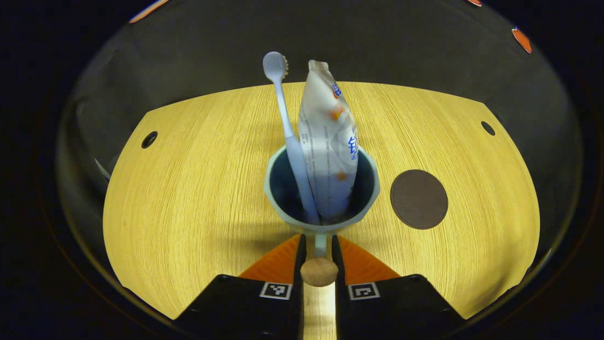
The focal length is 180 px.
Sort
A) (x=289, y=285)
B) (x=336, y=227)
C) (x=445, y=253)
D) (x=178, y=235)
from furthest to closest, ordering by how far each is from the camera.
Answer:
(x=178, y=235) > (x=445, y=253) > (x=336, y=227) > (x=289, y=285)

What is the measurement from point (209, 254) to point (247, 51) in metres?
0.423

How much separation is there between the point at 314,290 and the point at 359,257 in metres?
0.131

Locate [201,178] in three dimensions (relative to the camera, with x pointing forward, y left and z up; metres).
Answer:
(0.288, 0.189, -0.019)

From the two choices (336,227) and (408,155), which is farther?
(408,155)

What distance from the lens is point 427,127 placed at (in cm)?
31.4

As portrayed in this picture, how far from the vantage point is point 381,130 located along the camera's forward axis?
1.040 ft

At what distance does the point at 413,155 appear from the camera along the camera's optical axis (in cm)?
28.1

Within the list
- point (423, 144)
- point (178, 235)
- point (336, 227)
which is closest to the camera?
point (336, 227)

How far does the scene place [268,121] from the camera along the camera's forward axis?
346 mm

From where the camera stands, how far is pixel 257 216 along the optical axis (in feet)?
0.815

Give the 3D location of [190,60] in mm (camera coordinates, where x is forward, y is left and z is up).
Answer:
(251, 258, 269)

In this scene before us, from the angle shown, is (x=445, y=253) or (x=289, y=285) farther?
(x=445, y=253)

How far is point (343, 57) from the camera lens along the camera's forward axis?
28.0cm

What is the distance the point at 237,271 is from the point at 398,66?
0.541 m

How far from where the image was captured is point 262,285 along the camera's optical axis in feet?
0.230

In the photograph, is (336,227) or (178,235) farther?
(178,235)

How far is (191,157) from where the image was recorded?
31.5cm

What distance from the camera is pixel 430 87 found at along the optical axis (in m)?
0.327

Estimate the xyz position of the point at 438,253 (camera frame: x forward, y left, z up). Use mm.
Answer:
(178, -208, -154)

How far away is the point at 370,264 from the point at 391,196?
178mm

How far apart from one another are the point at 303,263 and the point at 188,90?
49.4 cm

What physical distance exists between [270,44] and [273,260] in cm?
37.4
